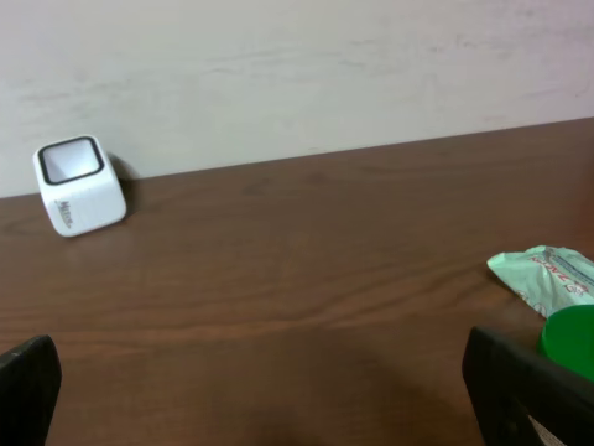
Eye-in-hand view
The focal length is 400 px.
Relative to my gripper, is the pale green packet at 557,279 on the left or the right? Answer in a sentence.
Horizontally, the pale green packet at 557,279 is offset from the gripper to the right.
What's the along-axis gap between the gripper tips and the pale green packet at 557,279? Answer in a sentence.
The axial distance from the jaws to the pale green packet at 557,279 is 17.9 centimeters.
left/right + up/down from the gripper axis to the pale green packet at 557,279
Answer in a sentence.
The sideways and vertical offset from the gripper's axis to the pale green packet at 557,279 is 22.2 centimeters right and 8.9 centimeters down.
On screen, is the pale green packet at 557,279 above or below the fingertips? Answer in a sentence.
The pale green packet at 557,279 appears above the fingertips in the photo.
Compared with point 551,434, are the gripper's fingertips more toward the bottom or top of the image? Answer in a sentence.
The gripper's fingertips are closer to the top edge than point 551,434.
